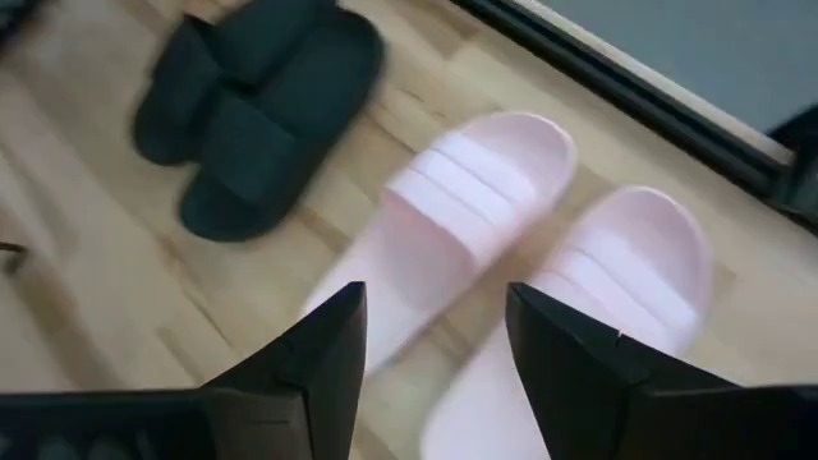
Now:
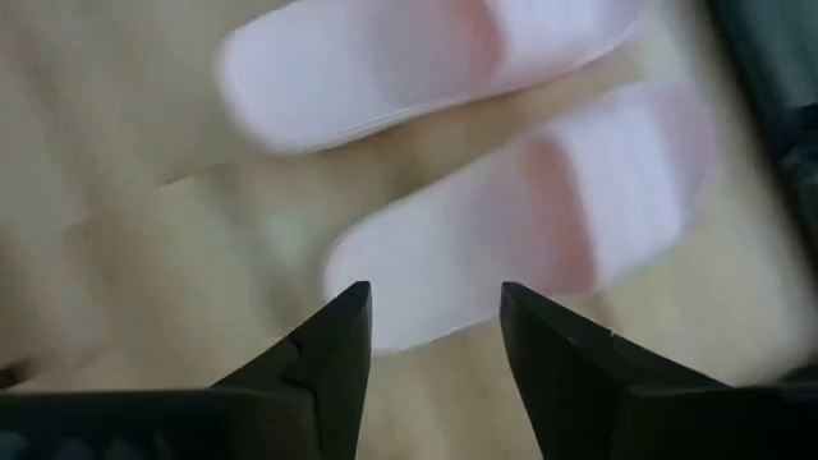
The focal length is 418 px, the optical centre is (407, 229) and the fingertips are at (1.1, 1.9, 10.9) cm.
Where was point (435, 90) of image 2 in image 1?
[437, 289]
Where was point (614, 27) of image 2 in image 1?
[551, 176]
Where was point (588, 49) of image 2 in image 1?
[542, 202]
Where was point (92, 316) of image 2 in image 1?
out of view
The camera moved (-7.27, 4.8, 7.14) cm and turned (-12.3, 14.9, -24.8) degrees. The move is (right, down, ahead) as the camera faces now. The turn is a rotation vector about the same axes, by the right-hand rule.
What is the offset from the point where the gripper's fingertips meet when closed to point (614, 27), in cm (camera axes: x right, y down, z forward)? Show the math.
In image 1: (551, 176)
Lens distortion: small
Without the rotation = (551, 176) rotated by (12.3, -14.9, 24.8) degrees = (470, 132)
Shift in x = 470 - 614 = -144 px
Pixels from centre = 470 - 407 = 63 px
Depth = (focal length × move right - pixels from centre × move ahead) / shift = (418 × (-7.27) - 63 × 7.14) / (-144) = (-3038.86 - 449.82) / (-144) = -3488.68 / (-144) = 24.2 cm
Right of the camera ≈ 12.1 cm
Down from the camera ≈ -11.8 cm
Offset = (right, down, depth) - fingertips = (12.1, -11.8, 24.2) - (1.1, 1.9, 10.9) = (11.0, -13.7, 13.3) cm
Would closing now pinch that exact spot? no
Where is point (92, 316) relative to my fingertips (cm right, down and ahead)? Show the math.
In image 1: out of view, so can't triangulate
Depth by eye ≈ 23.1 cm
Right of the camera ≈ -17.7 cm
Down from the camera ≈ 4.9 cm
Offset = (right, down, depth) - fingertips = (-17.7, 4.9, 23.1) - (1.1, 1.9, 10.9) = (-18.8, 3.0, 12.2) cm
Would closing now pinch that exact spot? no
